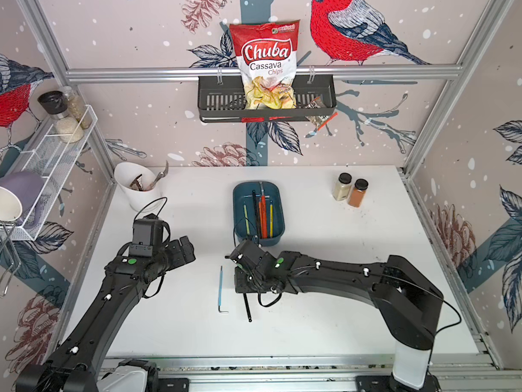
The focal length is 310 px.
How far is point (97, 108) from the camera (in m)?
1.062
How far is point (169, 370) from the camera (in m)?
0.811
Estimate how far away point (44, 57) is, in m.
0.883
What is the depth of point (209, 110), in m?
0.947
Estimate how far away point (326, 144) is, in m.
1.215
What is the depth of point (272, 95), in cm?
88.3
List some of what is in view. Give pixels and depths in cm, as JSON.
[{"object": "red hex key", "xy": [263, 201], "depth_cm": 110.7}, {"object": "green hex key", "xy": [246, 215], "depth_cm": 109.2}, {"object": "long black hex key", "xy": [253, 191], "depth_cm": 113.3}, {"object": "pale spice bottle", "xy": [342, 188], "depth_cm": 108.7}, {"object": "orange spice bottle", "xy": [356, 199], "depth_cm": 110.0}, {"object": "Chuba cassava chips bag", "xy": [266, 58], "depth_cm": 82.3}]
